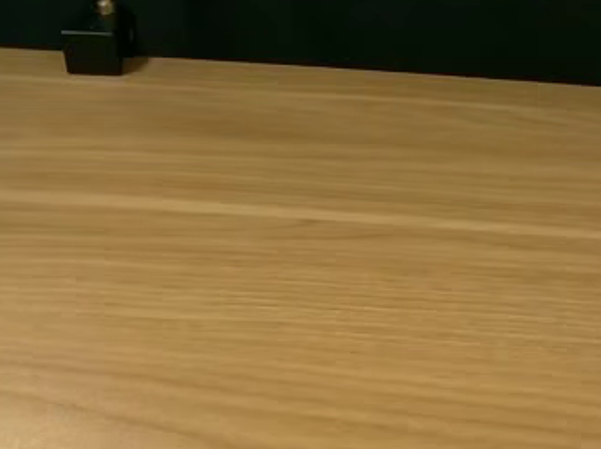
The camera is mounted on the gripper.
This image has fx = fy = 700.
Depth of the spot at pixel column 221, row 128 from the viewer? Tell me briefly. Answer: About 51.0 cm.
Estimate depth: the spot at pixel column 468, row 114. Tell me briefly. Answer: 54.0 cm or so.
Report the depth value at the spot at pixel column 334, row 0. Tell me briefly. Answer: Around 69.8 cm.
